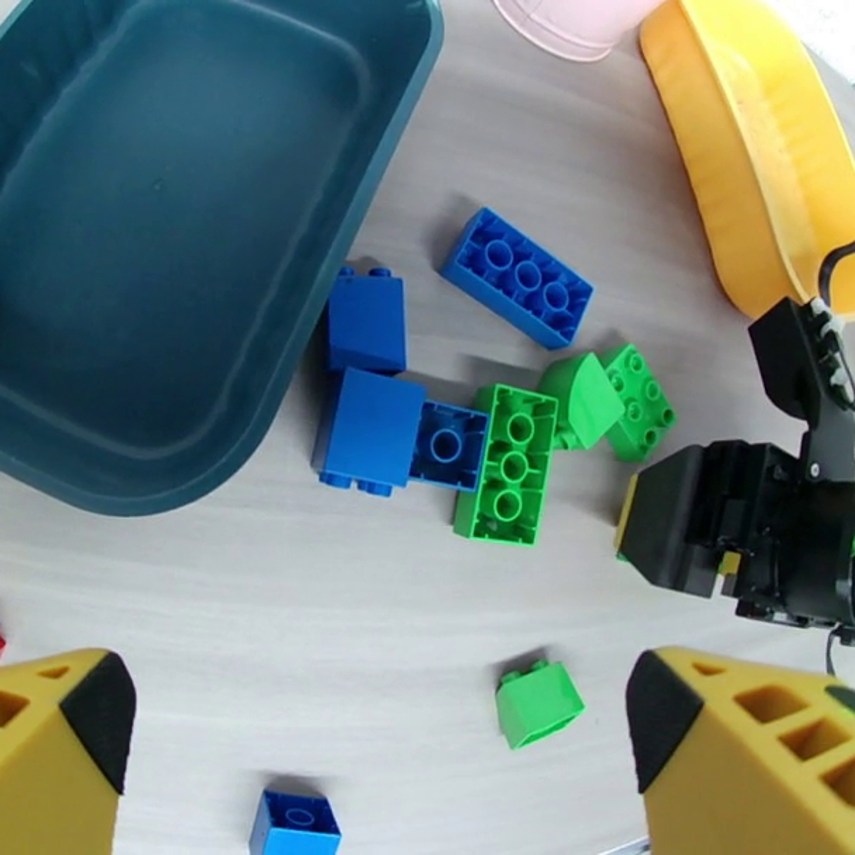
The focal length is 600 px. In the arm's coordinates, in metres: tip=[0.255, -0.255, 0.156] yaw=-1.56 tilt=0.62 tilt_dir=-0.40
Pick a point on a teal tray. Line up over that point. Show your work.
Teal tray: pixel (145, 241)
Spot straight below the gripper: (263, 566)
Error right in the picture ≈ -0.054 m
Error up in the picture ≈ 0.132 m
Picture right, in the arm's axes = (cos(yaw), sin(yaw)) = (cos(-1.56), sin(-1.56)) = (0.011, -1.000)
Picture up, in the arm's axes = (-sin(yaw), cos(yaw)) = (1.000, 0.011)
Move = error right × picture right + error up × picture up = -0.054 × (0.011, -1.000) + 0.132 × (1.000, 0.011) = (0.131, 0.055) m
Target = tip + move = (0.255, -0.255) + (0.131, 0.055) = (0.386, -0.200) m
Length of the move = √(0.131² + 0.055²) = 0.142 m
Already lined up (within 0.02 m)? 0.142 ≥ 0.02, so no
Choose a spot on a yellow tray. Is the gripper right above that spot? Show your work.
Yellow tray: pixel (750, 155)
Spot straight below the gripper: (263, 566)
Error right in the picture ≈ 0.232 m
Error up in the picture ≈ 0.200 m
Picture right, in the arm's axes = (cos(yaw), sin(yaw)) = (cos(-1.56), sin(-1.56)) = (0.011, -1.000)
Picture up, in the arm's axes = (-sin(yaw), cos(yaw)) = (1.000, 0.011)
Move = error right × picture right + error up × picture up = 0.232 × (0.011, -1.000) + 0.200 × (1.000, 0.011) = (0.203, -0.230) m
Target = tip + move = (0.255, -0.255) + (0.203, -0.230) = (0.458, -0.485) m
Length of the move = √(0.203² + (-0.230)²) = 0.307 m
Lined up (within 0.02 m)? 0.307 ≥ 0.02, so no
